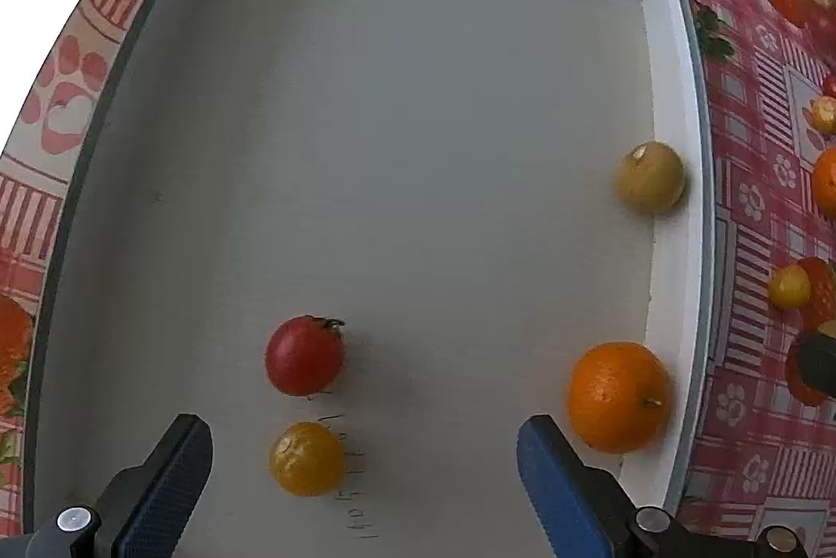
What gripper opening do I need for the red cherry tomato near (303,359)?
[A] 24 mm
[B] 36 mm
[A]
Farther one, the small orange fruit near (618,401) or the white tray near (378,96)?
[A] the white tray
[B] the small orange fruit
[A]
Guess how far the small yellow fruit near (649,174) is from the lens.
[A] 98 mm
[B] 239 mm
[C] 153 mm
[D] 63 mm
[C]
